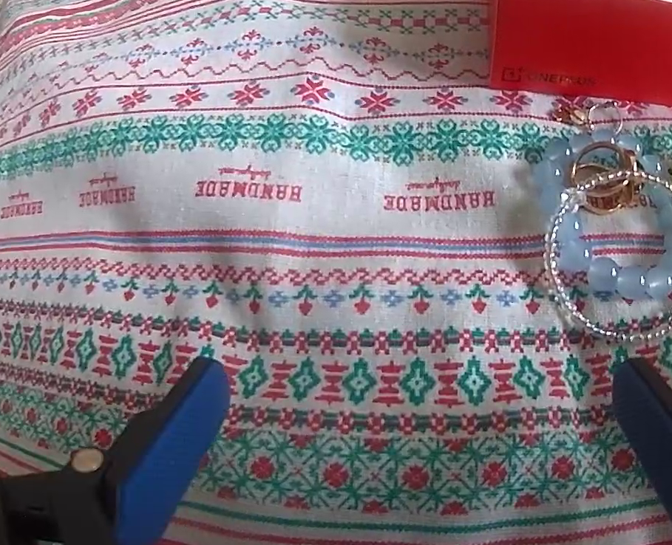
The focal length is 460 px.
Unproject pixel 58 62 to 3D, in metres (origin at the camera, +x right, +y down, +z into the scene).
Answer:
(-0.171, -0.116, 0.213)

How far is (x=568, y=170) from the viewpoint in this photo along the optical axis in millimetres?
151

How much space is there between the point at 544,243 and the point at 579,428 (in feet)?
0.212

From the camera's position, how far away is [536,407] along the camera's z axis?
0.126m

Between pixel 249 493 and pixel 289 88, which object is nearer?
pixel 249 493

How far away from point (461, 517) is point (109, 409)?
0.127 metres

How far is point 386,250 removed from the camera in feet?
0.514

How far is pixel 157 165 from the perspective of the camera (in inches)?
6.84

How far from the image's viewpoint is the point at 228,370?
0.149m

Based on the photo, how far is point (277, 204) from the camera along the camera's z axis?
0.538 ft

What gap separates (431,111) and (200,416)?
14.2 centimetres

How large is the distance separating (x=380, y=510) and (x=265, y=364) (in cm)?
5.9

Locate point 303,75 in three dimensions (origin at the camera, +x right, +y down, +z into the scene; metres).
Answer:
(-0.016, -0.084, 0.183)

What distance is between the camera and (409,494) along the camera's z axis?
0.118 m

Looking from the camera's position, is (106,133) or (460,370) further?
(106,133)

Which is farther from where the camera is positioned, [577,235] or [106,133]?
[106,133]

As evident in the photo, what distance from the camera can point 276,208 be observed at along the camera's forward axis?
164 millimetres

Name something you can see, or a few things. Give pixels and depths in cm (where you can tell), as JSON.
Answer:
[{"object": "red box", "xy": [650, 14], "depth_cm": 11.6}, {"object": "thin silver hoop", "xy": [622, 256]}]
